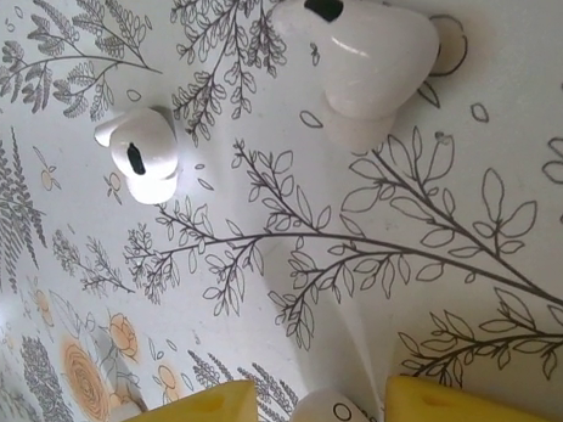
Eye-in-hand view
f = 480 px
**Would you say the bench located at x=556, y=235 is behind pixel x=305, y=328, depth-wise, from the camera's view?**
no

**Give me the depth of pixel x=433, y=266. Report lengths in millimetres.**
roughly 79 millimetres

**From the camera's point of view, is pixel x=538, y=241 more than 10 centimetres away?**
no

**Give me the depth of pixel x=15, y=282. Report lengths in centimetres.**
roughly 24.3 centimetres

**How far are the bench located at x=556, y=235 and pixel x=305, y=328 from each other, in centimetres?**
roughly 5.7 centimetres

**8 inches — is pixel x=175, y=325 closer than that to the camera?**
yes

